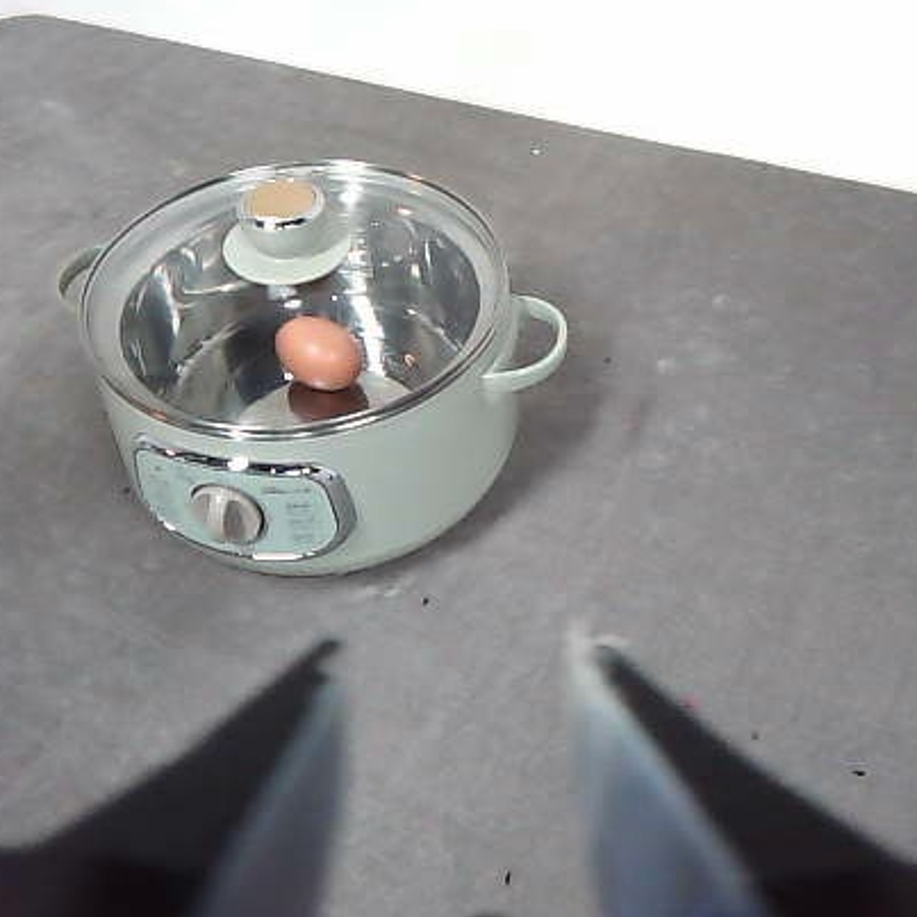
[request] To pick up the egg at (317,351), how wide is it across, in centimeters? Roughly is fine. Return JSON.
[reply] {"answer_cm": 5}
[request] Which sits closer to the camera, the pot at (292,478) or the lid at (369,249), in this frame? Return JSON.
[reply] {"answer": "pot"}
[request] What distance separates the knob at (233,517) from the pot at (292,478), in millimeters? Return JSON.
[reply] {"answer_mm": 39}
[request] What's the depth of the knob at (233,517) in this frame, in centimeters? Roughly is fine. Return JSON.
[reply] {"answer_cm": 53}
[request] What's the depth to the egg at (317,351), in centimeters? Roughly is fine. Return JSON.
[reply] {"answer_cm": 61}
